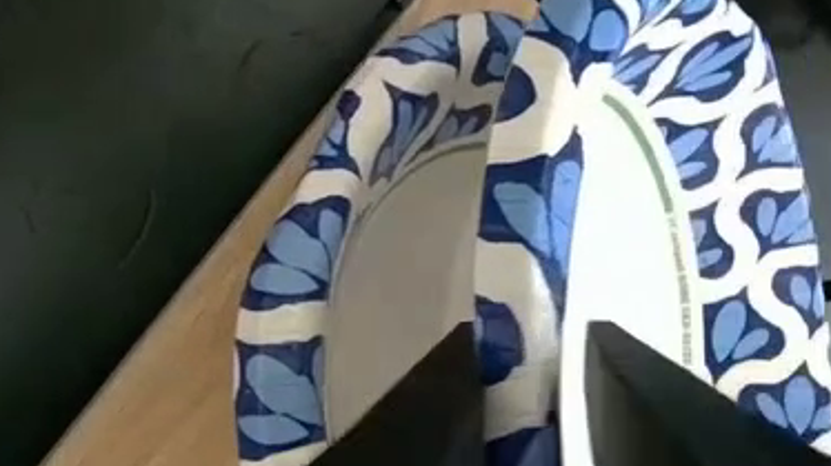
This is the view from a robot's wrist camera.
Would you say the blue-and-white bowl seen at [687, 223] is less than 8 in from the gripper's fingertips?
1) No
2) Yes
2) Yes
